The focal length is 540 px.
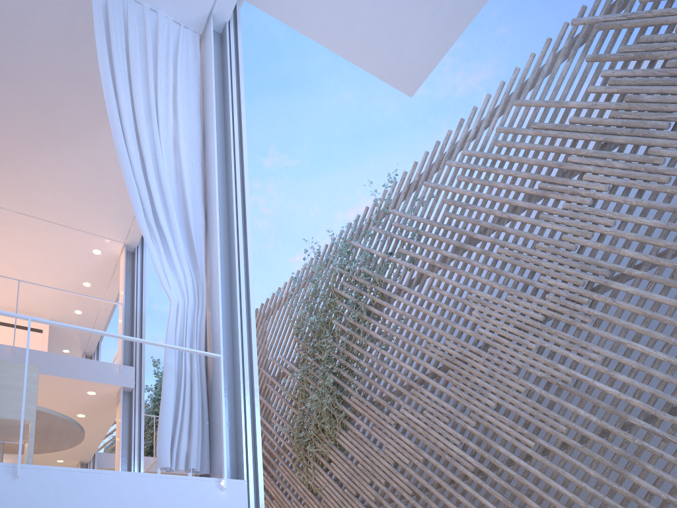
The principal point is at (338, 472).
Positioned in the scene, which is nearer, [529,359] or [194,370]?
[194,370]

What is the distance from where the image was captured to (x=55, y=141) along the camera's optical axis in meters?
3.23

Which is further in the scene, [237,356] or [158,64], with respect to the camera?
[158,64]

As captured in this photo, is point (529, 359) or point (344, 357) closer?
point (529, 359)

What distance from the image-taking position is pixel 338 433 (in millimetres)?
4419

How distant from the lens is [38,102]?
3.00m

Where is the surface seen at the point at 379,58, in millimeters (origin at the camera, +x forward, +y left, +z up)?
(3140, -238, 2390)

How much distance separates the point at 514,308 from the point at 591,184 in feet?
2.37

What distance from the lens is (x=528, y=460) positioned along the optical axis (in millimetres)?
3220

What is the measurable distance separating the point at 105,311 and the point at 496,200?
347 centimetres

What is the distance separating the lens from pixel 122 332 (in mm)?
3887

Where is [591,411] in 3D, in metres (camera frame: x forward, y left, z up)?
(2.86, -1.33, 0.32)

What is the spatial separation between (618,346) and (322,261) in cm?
295

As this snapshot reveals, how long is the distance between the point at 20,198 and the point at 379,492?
13.7ft

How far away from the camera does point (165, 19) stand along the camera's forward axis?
263 cm

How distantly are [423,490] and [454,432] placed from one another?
479mm

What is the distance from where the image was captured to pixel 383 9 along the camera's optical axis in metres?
2.89

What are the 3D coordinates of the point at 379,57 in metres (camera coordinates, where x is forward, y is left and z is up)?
(3.14, -0.24, 2.39)

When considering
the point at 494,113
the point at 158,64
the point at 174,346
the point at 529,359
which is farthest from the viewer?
the point at 494,113

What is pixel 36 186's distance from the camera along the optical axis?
11.6ft

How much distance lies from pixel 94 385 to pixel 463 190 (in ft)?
9.32

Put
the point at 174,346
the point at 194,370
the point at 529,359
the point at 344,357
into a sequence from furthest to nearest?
1. the point at 344,357
2. the point at 529,359
3. the point at 194,370
4. the point at 174,346

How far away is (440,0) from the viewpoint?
2.87 metres
